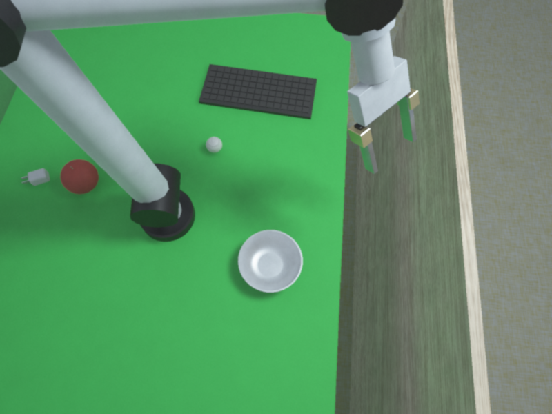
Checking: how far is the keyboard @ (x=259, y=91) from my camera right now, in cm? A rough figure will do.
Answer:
111
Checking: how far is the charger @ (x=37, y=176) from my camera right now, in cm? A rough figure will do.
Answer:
98
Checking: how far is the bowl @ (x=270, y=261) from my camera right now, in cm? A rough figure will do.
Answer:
93
